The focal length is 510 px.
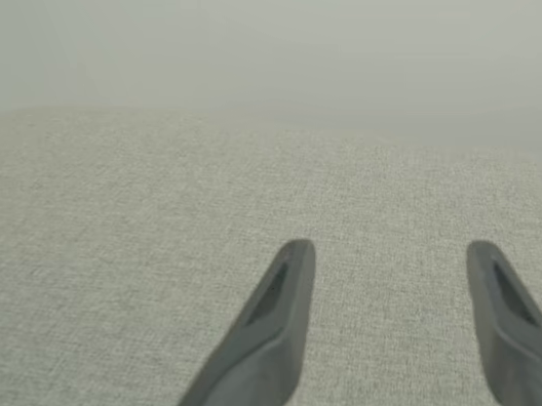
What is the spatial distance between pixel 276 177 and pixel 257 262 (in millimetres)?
98

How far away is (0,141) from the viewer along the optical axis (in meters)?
0.441

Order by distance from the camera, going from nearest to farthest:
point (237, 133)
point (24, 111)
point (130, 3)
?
point (237, 133), point (24, 111), point (130, 3)

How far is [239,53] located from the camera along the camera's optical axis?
75.9 centimetres

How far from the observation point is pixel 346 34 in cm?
69.0

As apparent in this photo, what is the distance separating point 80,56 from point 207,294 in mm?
701

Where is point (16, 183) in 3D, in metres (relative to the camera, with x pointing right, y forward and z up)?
(-0.158, 0.369, 0.012)

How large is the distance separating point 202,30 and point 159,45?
0.075 meters

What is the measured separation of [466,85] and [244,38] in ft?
1.044

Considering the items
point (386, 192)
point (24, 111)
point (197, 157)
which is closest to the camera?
point (386, 192)

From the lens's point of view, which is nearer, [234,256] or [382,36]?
[234,256]

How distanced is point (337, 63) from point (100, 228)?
0.491 meters

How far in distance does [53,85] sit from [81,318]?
2.431 ft

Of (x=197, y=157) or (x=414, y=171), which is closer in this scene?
(x=414, y=171)

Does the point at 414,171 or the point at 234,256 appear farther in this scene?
the point at 414,171

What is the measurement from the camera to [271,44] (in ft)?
2.408

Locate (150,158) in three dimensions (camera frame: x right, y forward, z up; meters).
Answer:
(-0.083, 0.393, 0.032)

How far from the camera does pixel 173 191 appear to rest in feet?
1.133

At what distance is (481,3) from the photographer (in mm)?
607

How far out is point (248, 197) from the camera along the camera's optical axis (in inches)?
13.11

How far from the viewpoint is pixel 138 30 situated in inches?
31.32

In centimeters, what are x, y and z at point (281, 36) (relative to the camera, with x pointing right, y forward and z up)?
(1.7, 72.2, 23.2)

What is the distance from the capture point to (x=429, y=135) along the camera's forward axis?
71.8cm
